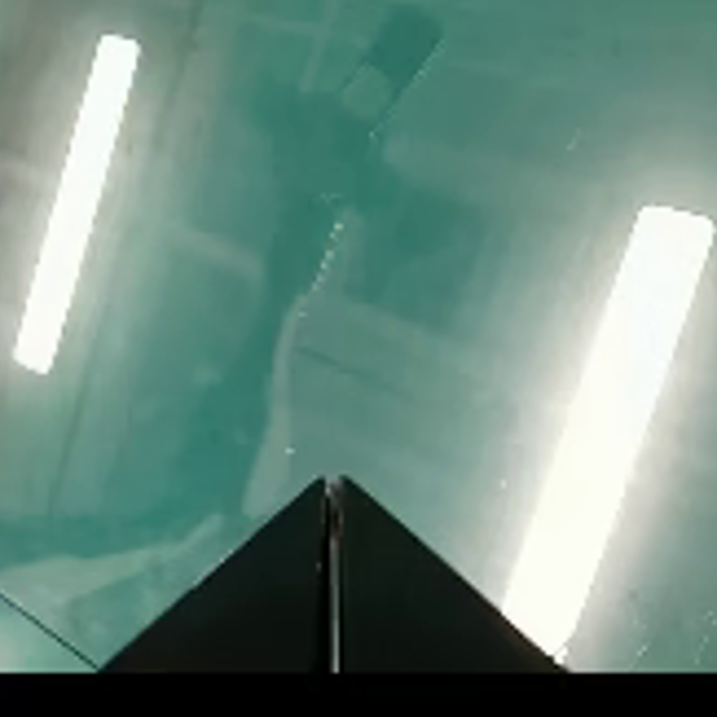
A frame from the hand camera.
Depth estimate for the spot at pixel <420, 415>, please.
[A] 268mm
[B] 427mm
-> B
how far the spot at pixel <420, 415> from the spot at pixel <296, 618>
[A] 310mm
[B] 541mm
-> A
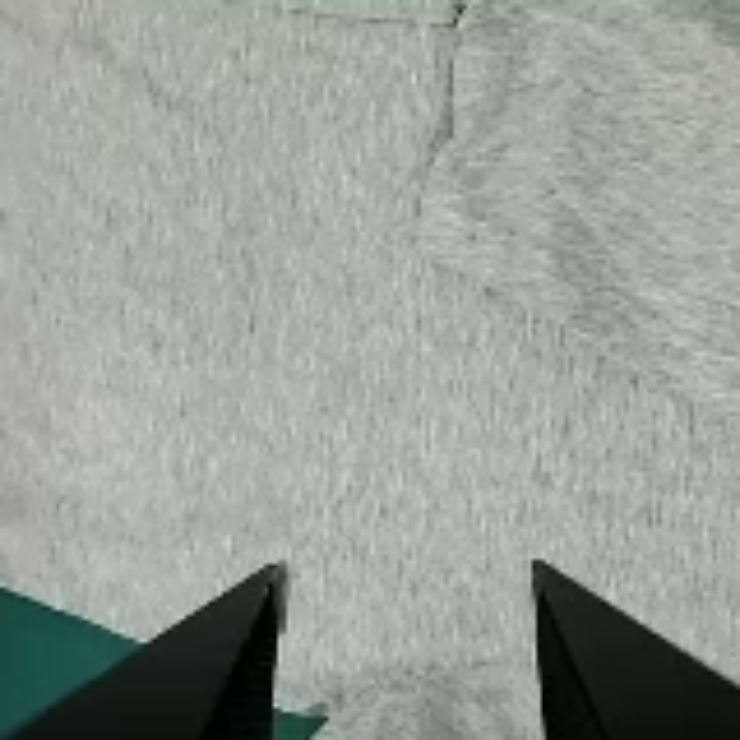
Depth estimate for the spot at pixel <663, 700>, please.
[A] 60mm
[B] 114mm
-> B
how far the spot at pixel <598, 344> from the spot at pixel <529, 43>
[A] 101mm
[B] 48mm
-> A
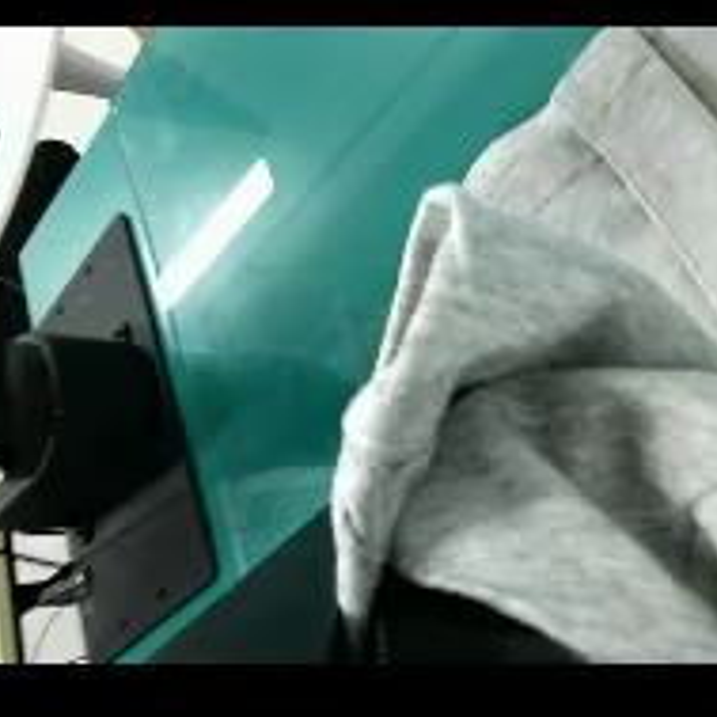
Depth estimate for the spot at pixel <244, 567>, please.
[A] 109mm
[B] 52mm
[C] 485mm
[D] 230mm
-> C
how far the spot at pixel <85, 491> from the spot at pixel <244, 567>
[A] 137mm
[B] 239mm
[C] 79mm
-> A
